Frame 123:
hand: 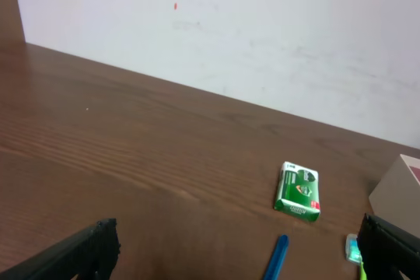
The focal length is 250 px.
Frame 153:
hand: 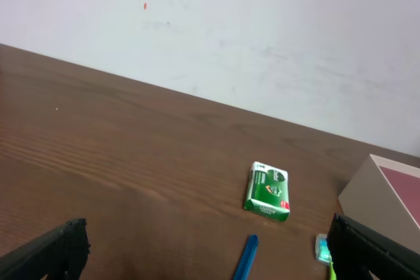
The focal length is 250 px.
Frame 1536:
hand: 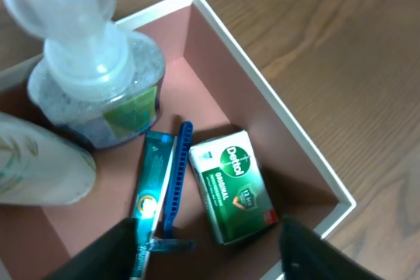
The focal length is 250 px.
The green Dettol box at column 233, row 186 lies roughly 12.4 cm from the fingertips.
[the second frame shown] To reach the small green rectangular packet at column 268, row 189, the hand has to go right.
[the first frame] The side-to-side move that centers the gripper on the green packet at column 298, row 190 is 8.8 cm right.
